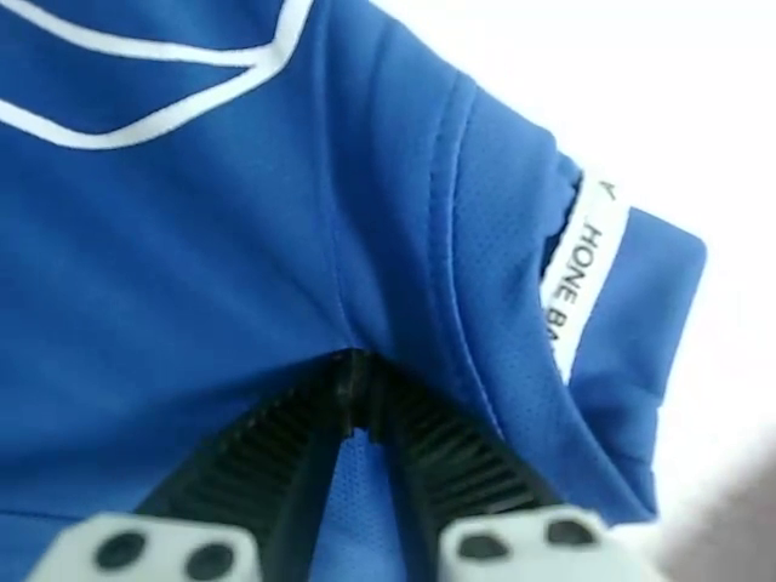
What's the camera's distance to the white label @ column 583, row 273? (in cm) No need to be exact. 11
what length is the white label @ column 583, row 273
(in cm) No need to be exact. 3
